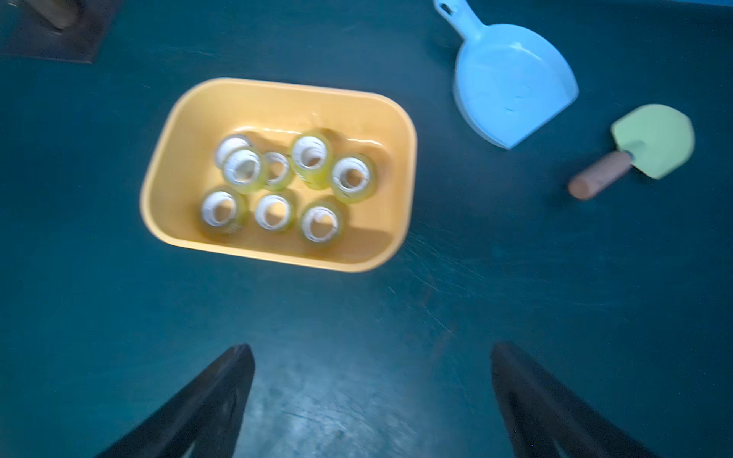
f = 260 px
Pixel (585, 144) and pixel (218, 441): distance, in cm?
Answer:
43.0cm
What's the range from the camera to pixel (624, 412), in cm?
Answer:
24.9cm
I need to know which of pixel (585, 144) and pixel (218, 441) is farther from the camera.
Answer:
pixel (585, 144)
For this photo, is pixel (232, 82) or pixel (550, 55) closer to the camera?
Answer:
pixel (232, 82)
